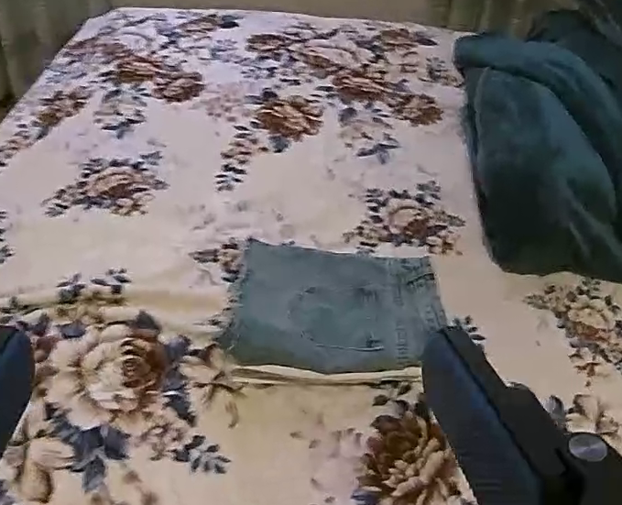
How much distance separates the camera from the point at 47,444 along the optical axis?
26.14 inches

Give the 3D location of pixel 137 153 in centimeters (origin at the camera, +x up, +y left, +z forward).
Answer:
(20.5, 36.3, 112.3)

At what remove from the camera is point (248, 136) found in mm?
1189

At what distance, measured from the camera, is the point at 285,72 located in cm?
138.3

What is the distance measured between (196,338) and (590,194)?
2.388 feet

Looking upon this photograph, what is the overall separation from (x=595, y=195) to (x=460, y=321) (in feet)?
1.146

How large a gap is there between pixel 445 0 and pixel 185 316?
1.440 metres

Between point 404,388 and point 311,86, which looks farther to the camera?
point 311,86

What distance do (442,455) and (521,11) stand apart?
5.084 feet

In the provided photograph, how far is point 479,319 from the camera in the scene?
2.982 feet

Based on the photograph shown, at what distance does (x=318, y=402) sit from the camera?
0.768m

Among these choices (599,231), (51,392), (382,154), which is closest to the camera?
(51,392)

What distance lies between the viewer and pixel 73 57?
1.418 meters

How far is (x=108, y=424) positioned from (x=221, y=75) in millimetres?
958

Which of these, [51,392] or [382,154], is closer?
[51,392]

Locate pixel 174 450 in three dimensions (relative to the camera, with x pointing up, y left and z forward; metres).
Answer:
(-0.265, 0.170, 0.690)

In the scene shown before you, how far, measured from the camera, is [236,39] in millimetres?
1511

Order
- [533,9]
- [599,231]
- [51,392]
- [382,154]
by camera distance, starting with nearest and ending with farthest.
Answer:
[51,392]
[599,231]
[382,154]
[533,9]

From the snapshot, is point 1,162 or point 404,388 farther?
point 1,162

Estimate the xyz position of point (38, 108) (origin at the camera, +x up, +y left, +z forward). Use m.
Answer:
(0.350, 0.675, 1.243)

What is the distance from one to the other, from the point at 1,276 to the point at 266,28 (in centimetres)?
108.2

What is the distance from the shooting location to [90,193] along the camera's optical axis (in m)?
1.026

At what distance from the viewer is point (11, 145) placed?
1.139 meters
